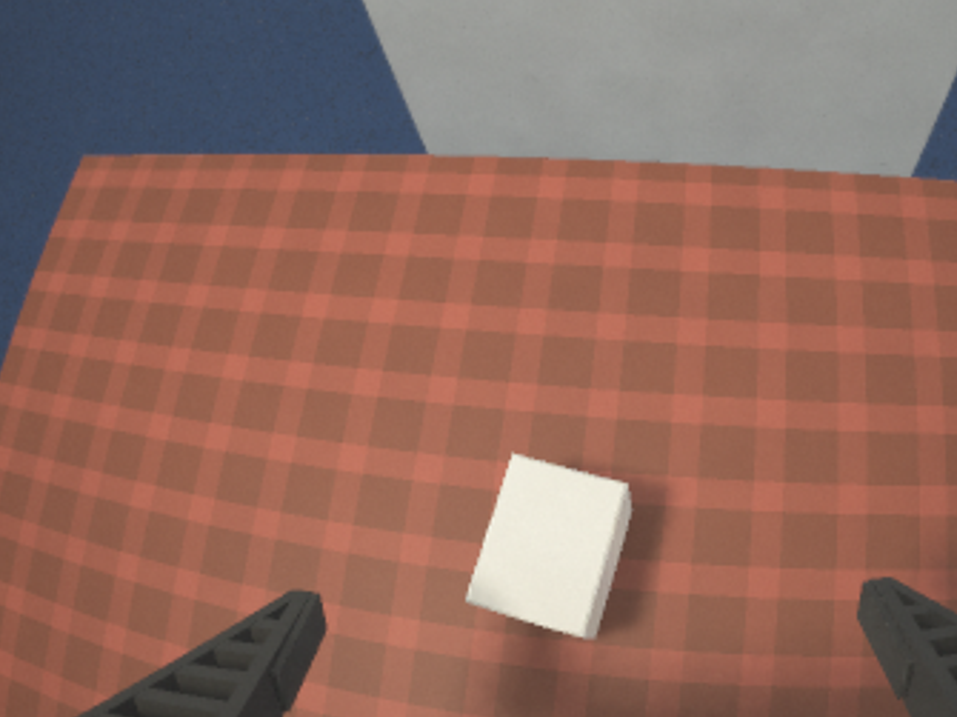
The approach depth from the fingertips to the block seen at x=552, y=547 is about 64 mm.
To bring the tool in line with point x=858, y=689, nudge it right.
In the plane normal to the approach direction, the tool must move to align with point x=598, y=689 by 4 mm to the right and 84 mm down.
The axial distance from the jaws to point x=858, y=689 is 63 mm.
In this image, point x=558, y=387 sits on the gripper's left.
The up/down move of the end effector in its own frame that lines it up with point x=858, y=689 is 83 mm down.
